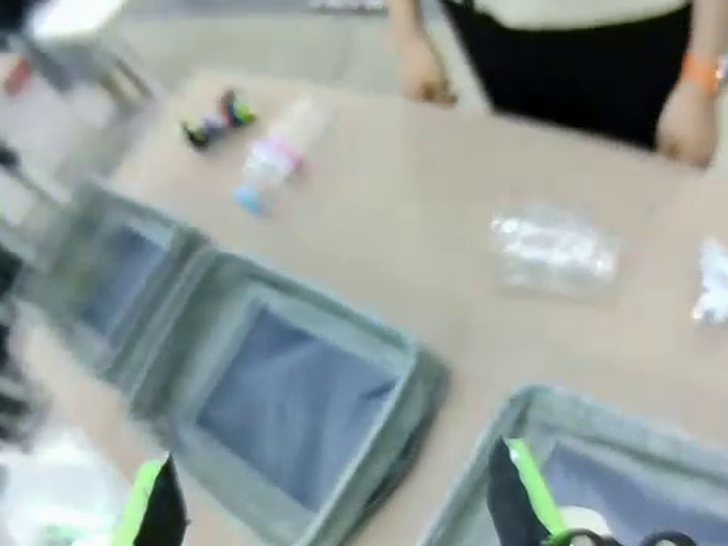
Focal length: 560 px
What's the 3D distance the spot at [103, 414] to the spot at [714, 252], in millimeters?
737
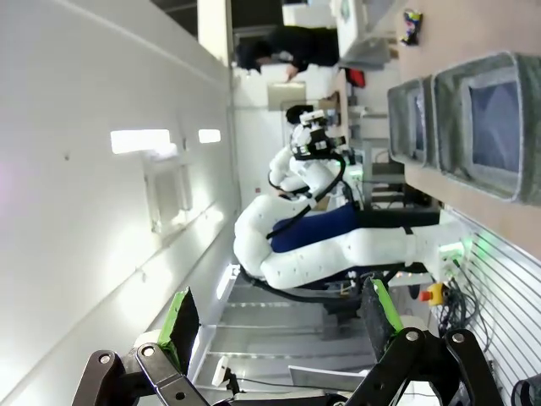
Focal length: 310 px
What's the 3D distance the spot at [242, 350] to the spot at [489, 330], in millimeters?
3171
